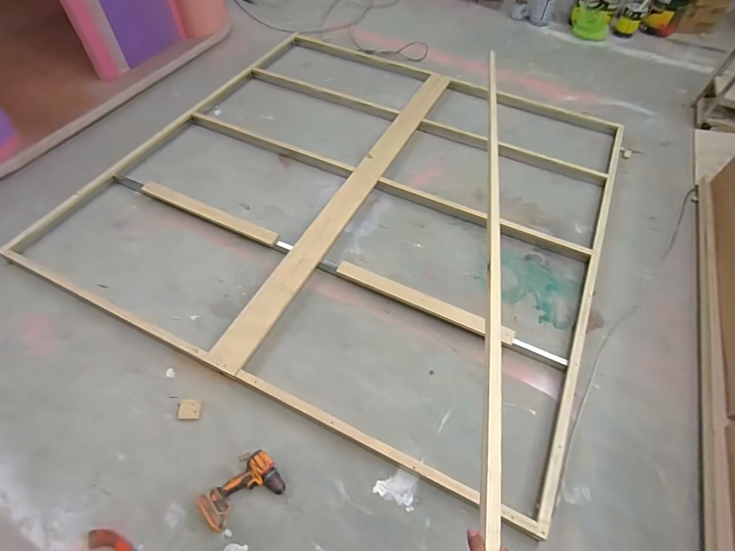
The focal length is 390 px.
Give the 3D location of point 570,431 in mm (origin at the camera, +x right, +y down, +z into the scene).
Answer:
(689, 529, 1343)

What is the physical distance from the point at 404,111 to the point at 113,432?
1964mm

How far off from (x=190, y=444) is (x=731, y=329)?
6.437 ft

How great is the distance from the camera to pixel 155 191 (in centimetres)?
185.6

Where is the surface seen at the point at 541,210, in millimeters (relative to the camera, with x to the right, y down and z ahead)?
(862, -321, 1962)

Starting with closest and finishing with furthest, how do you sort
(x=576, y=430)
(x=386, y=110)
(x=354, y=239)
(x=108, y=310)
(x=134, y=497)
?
(x=134, y=497)
(x=576, y=430)
(x=108, y=310)
(x=354, y=239)
(x=386, y=110)

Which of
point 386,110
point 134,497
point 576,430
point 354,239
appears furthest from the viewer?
point 386,110

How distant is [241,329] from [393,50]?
2083 millimetres

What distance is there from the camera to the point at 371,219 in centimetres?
189.9

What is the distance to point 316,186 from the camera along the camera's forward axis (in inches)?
78.35

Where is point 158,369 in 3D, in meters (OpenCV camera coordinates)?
(-0.765, 0.346, 1.435)

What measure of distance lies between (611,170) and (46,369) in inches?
103.80

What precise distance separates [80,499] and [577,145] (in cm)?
261.0

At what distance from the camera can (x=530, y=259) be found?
1.811 meters

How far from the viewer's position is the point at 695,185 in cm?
204.3

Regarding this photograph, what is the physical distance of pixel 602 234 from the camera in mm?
1786

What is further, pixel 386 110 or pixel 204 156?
pixel 386 110

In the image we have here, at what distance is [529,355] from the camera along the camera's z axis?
4.888 ft

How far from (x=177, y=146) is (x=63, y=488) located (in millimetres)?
1547

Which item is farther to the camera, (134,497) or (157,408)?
(157,408)

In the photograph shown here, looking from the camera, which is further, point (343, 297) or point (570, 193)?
point (570, 193)

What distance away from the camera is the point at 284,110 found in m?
2.285

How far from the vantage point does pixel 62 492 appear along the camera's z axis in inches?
47.12
